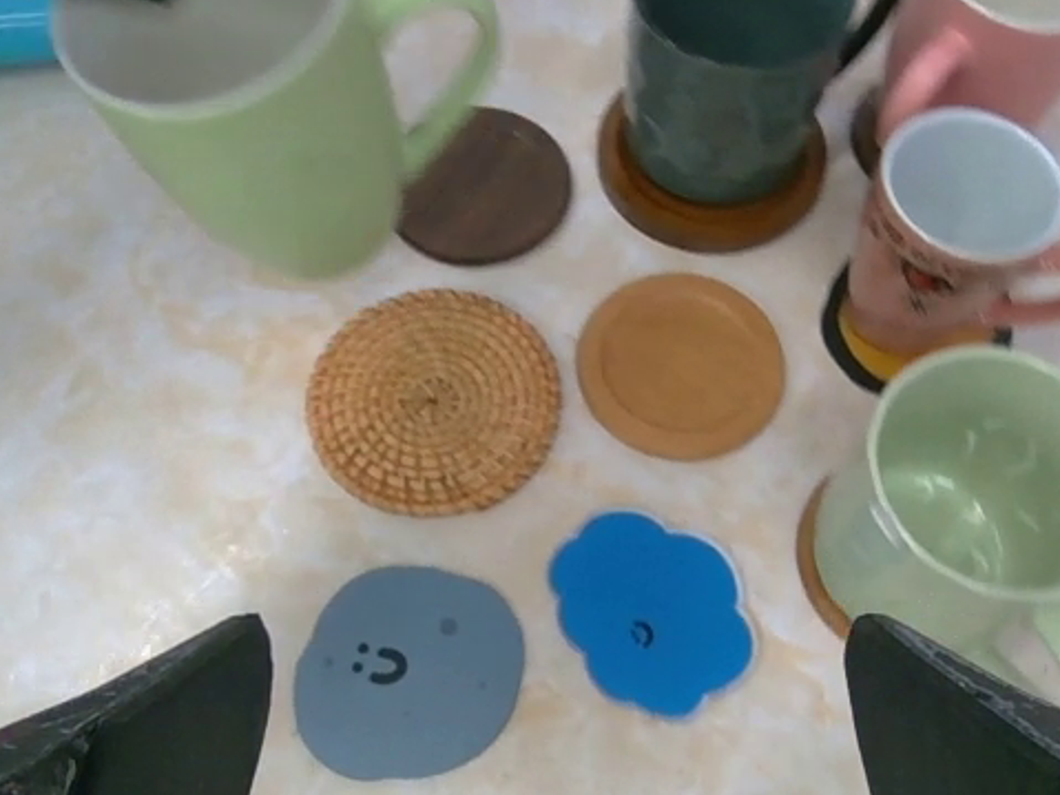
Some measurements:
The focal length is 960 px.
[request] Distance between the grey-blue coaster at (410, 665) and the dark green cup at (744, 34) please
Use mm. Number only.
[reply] 308
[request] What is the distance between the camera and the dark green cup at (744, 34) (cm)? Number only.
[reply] 42.2
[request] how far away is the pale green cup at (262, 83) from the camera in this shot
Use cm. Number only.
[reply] 24.3
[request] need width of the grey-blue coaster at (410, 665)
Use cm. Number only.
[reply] 8.6
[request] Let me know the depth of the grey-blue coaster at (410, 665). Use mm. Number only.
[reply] 368
